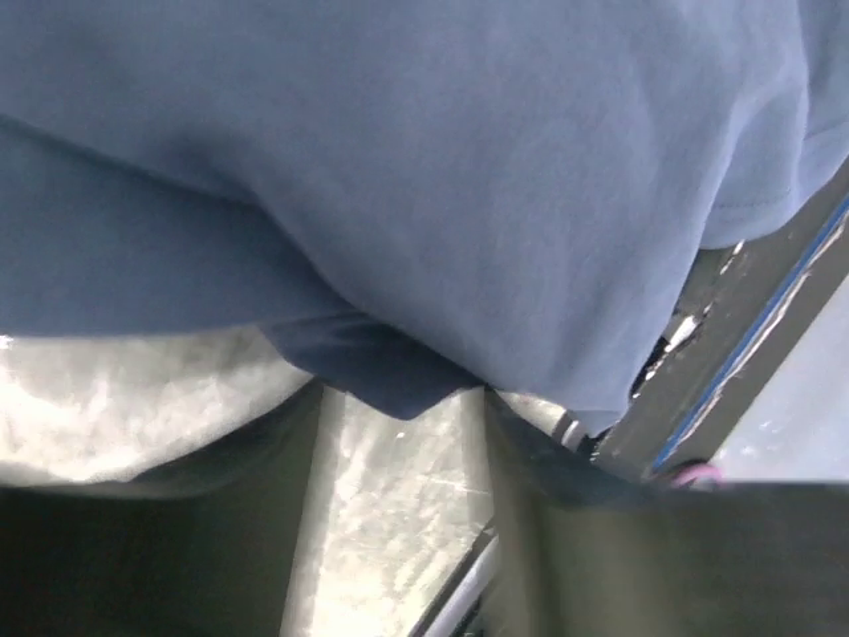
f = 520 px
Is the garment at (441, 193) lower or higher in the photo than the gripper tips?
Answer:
higher
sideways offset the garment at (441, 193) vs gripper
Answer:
1 cm right
